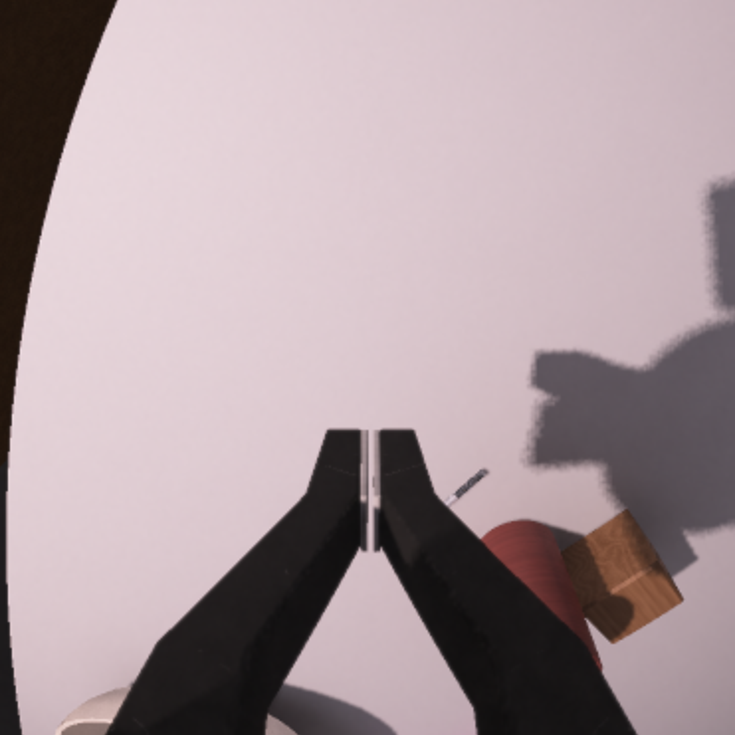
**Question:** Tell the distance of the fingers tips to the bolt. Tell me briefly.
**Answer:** Around 4.4 inches, I'd say.

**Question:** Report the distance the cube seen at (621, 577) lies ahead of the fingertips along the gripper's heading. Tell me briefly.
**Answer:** Estimated 1.8 inches.

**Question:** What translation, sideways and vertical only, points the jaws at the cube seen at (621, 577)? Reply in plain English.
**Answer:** 3.7 inches right and 3.9 inches down to line up with the cube seen at (621, 577).

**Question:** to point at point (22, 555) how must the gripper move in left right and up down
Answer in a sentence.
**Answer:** That's 7.1 inches left and 5.4 inches down.

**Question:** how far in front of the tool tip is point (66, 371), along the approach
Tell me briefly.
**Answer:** Roughly 3.3 inches ahead of the tips.

